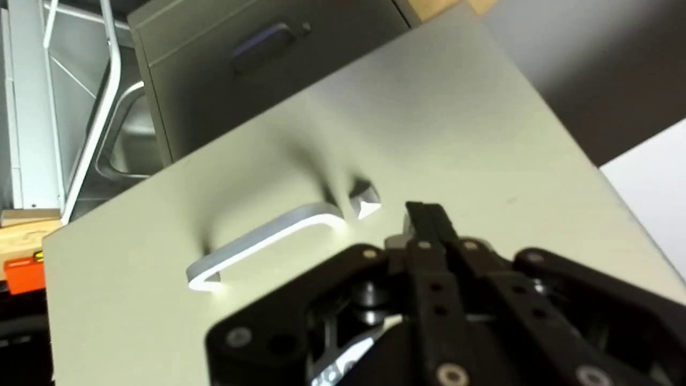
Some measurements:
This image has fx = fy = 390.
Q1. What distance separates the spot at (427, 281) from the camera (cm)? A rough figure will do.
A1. 10

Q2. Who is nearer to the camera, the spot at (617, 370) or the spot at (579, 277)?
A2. spot at (617, 370)

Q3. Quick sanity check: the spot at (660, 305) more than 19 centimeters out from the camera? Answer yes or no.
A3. No.

